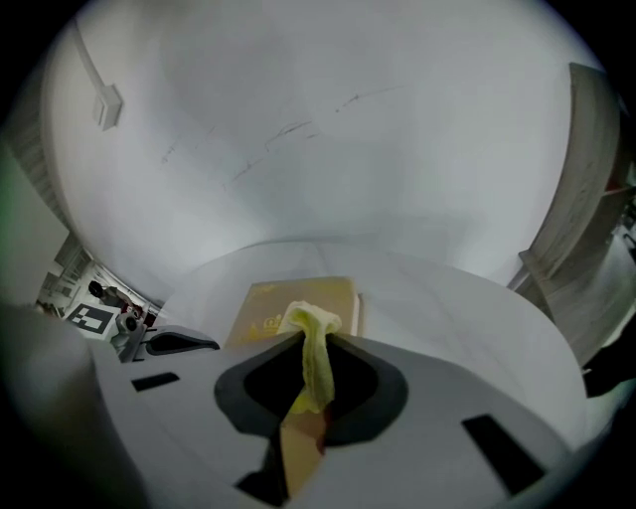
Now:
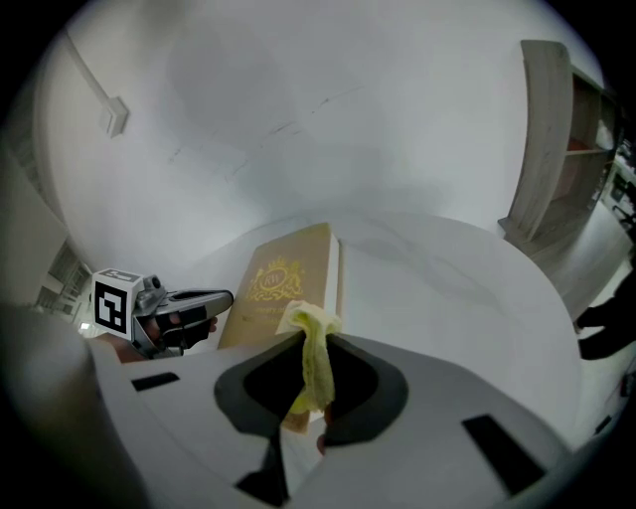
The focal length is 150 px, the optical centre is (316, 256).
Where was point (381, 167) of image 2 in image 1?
[412, 189]
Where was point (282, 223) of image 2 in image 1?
[287, 244]
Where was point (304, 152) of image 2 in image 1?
[321, 161]
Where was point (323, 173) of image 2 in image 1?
[342, 189]
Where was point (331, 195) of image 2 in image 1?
[348, 215]
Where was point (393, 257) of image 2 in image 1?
[429, 333]
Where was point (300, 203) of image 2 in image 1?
[310, 221]
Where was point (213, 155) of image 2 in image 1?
[209, 156]
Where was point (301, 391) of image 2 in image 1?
on the gripper
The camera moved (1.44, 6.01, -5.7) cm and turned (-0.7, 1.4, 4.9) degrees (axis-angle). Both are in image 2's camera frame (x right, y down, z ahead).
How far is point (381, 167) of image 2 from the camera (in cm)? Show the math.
In image 1: (412, 189)
Lens distortion: too large to triangulate
Depth by eye ≈ 29.9 cm
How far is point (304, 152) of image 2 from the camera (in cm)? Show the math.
In image 1: (321, 161)
Lens distortion: too large to triangulate
Depth by eye ≈ 28.7 cm
